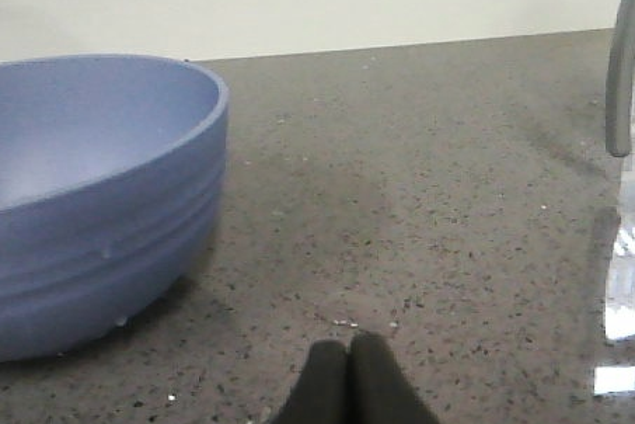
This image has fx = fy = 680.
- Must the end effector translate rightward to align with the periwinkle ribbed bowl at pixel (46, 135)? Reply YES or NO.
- NO
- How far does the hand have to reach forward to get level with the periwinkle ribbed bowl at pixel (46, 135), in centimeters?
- 20.8 cm
